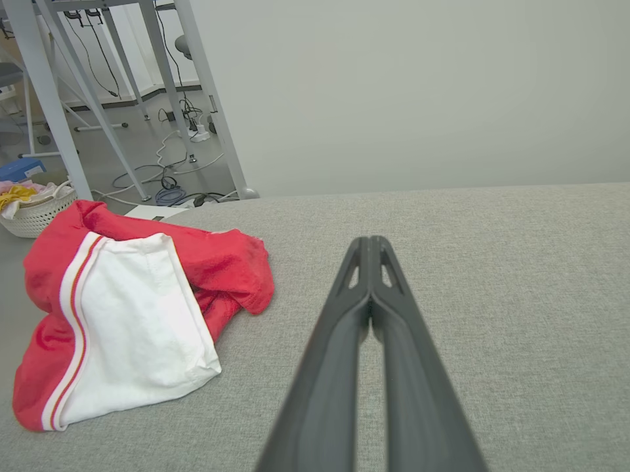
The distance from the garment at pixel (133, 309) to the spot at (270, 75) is 49 cm.
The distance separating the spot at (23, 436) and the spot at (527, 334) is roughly 40 cm.
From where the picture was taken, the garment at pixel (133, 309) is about 26 cm away.
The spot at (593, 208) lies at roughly 34 cm from the camera.
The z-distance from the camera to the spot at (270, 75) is 60 cm.
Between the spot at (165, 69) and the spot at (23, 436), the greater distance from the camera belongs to the spot at (165, 69).
